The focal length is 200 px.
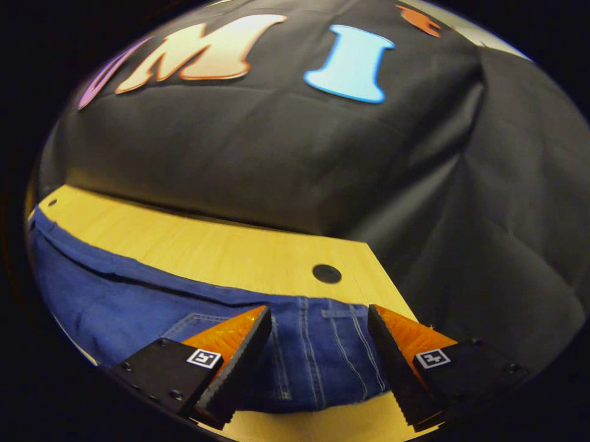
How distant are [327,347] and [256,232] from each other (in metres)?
0.308

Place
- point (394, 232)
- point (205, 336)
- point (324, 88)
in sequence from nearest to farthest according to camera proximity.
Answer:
point (205, 336) < point (324, 88) < point (394, 232)

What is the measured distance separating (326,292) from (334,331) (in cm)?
9.8

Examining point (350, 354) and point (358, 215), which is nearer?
point (350, 354)

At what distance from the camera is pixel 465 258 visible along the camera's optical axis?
419 millimetres

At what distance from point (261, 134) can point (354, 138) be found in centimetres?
17.3

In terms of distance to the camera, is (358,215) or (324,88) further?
(358,215)

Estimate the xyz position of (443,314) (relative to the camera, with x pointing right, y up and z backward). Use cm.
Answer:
(49.3, -36.9, -45.2)

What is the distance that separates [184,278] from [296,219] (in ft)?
0.896

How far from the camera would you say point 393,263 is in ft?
1.878

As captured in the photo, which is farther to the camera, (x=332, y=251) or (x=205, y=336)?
(x=332, y=251)

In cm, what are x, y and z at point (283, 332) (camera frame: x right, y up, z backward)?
(-1.9, -14.6, -19.3)

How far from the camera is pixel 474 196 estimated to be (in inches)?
15.59

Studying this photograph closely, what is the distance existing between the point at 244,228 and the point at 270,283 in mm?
183

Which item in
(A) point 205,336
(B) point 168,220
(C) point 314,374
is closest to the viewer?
(A) point 205,336

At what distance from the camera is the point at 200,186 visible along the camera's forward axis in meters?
0.360

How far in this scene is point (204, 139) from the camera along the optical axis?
0.995 ft

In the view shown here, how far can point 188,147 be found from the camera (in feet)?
1.011

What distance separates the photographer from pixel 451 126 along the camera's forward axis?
0.337m

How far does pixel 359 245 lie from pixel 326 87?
0.424 m

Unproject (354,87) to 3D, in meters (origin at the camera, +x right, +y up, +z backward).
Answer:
(0.097, 0.283, -0.270)

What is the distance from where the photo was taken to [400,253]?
0.555 m

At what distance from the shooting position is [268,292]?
275 millimetres
